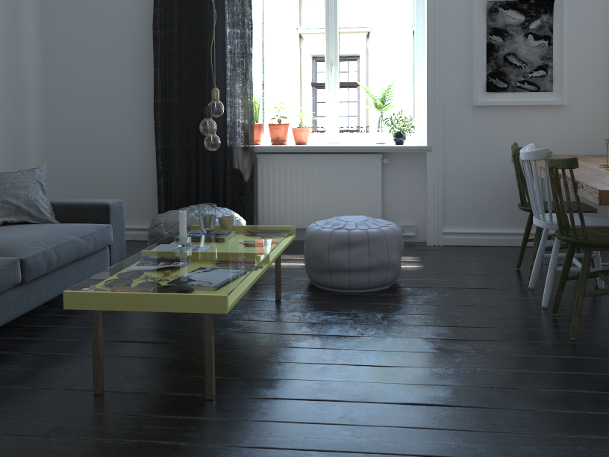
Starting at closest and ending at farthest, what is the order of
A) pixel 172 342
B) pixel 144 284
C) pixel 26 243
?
pixel 172 342, pixel 26 243, pixel 144 284

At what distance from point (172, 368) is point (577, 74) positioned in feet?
11.9

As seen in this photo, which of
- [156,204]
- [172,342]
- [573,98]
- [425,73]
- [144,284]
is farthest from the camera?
[144,284]

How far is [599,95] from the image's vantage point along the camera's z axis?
4.72 meters

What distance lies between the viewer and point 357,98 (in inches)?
216

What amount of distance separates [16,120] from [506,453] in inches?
172

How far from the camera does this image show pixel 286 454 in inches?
82.5

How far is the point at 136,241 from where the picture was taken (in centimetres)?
545

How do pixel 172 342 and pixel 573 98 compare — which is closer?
pixel 172 342

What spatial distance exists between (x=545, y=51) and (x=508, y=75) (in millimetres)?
324

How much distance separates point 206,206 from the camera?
3.49 m

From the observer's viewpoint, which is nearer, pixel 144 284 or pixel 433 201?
pixel 433 201

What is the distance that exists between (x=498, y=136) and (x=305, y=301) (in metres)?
2.19

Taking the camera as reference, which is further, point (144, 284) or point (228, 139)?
point (144, 284)

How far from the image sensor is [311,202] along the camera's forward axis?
5.23 m

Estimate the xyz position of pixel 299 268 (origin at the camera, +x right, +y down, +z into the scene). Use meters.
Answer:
(-0.03, 0.26, 4.44)

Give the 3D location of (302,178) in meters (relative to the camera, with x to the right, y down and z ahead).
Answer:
(-0.01, -0.40, 5.21)

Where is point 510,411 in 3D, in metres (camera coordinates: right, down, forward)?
(0.71, 0.62, 2.34)

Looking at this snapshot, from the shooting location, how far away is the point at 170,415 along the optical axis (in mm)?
2370

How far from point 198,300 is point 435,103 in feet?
10.2

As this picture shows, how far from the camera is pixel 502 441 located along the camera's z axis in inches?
84.0

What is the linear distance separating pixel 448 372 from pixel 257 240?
6653 millimetres

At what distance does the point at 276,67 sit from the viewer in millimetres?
5545
